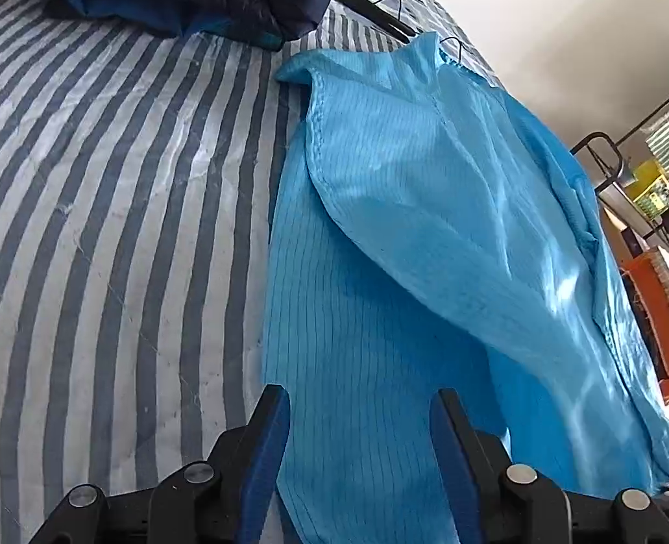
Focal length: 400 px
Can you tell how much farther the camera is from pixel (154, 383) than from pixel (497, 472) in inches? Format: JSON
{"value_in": 4}
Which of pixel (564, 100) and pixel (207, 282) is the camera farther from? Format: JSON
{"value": "pixel (564, 100)"}
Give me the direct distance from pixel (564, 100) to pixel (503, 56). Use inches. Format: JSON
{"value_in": 24}
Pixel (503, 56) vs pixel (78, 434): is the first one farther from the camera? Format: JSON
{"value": true}
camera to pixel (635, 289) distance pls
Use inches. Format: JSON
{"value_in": 70}
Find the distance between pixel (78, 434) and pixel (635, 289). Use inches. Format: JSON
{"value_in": 94}
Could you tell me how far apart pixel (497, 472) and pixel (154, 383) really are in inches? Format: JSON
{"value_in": 7}
